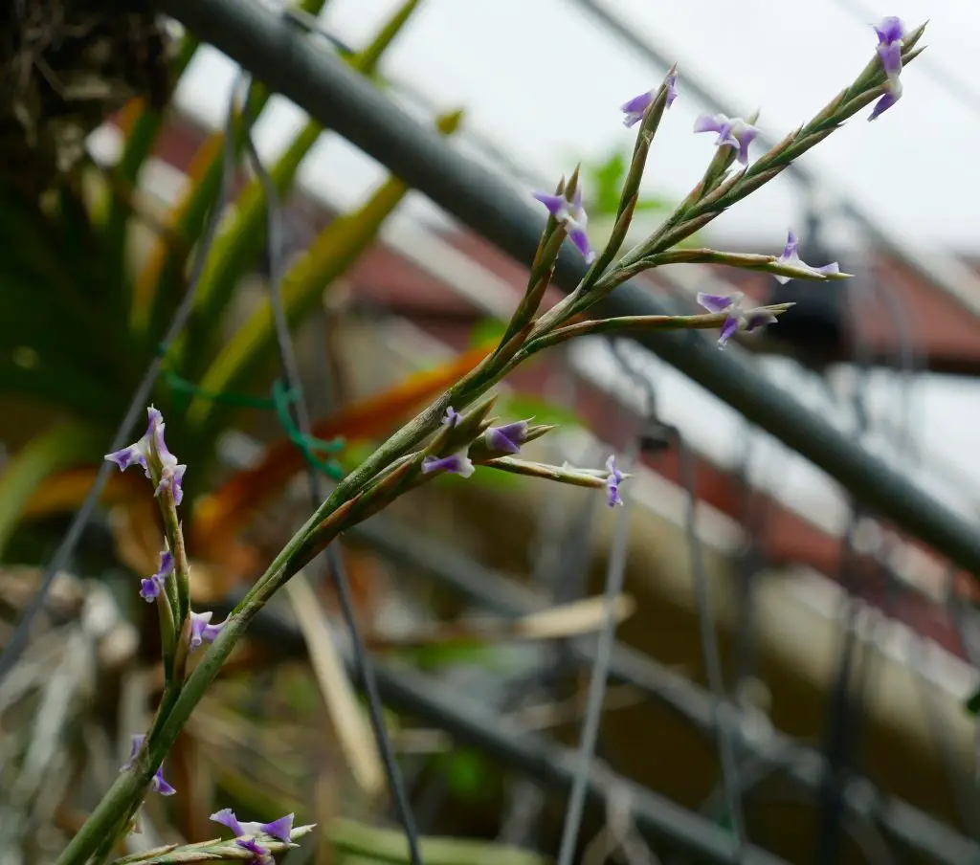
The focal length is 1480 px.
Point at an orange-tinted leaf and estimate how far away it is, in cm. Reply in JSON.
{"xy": [289, 459], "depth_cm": 69.5}
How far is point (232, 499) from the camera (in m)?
0.706
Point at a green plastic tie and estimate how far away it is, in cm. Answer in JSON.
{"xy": [281, 414], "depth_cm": 47.7}
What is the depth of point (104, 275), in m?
0.690
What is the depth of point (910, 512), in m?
0.532
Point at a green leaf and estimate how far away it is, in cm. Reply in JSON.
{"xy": [299, 294], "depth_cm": 69.9}
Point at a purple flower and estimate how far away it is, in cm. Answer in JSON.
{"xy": [889, 62], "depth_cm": 30.3}
